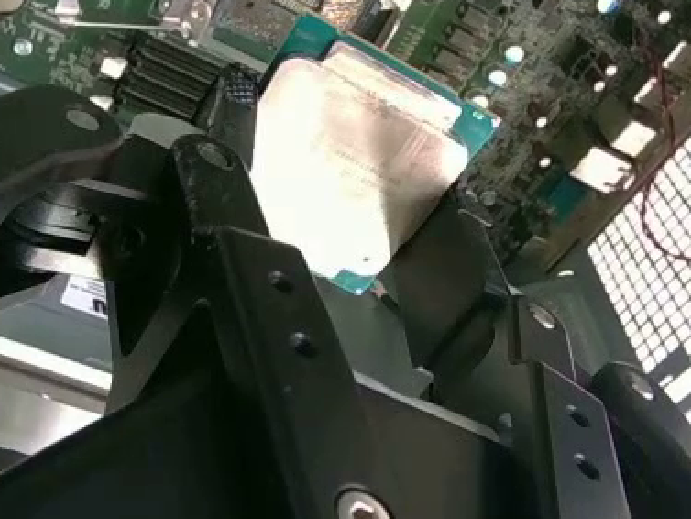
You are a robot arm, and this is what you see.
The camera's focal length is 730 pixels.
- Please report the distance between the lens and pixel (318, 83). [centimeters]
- 13.4 centimeters
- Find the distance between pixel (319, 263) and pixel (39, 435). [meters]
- 0.286 meters
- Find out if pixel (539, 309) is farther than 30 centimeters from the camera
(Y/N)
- N
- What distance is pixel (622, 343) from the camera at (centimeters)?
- 30.0 centimeters
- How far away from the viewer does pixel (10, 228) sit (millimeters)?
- 97 millimeters
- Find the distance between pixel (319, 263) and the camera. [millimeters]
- 152 millimeters
